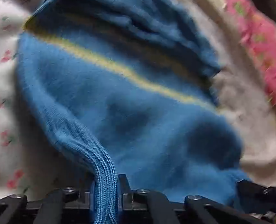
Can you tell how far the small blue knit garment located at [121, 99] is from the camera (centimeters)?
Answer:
~23.7cm
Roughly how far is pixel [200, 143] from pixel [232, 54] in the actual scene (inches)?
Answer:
~18.1in
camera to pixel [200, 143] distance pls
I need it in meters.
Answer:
~0.289m
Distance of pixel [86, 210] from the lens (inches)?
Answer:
~3.8in
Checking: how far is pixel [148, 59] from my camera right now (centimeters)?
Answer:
~33.4cm
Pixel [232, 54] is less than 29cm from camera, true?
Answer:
No
